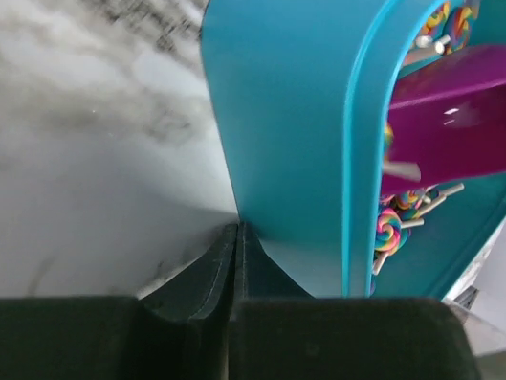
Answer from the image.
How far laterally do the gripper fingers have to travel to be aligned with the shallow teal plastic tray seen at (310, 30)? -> 0.7 inches to the right.
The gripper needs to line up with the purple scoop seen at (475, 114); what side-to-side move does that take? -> 4.2 inches to the right.
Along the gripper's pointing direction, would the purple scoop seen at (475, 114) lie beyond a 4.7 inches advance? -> No.
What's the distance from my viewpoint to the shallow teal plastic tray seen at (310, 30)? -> 3.3 inches.
